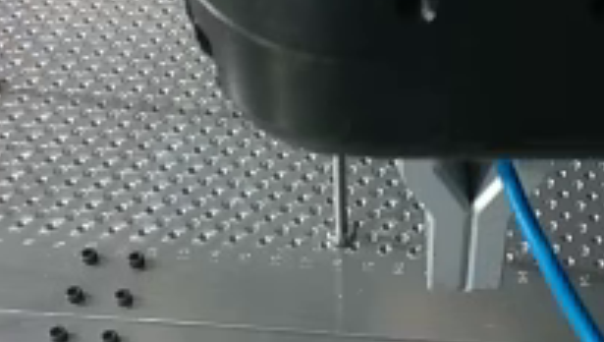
The range from the camera to the spot at (36, 281) is 58 centimeters.
The depth of the spot at (287, 172) is 64 centimeters.
In this image, the depth of the spot at (48, 98) is roughly 70 centimeters.
The range from the camera to the spot at (101, 299) is 56 centimeters.
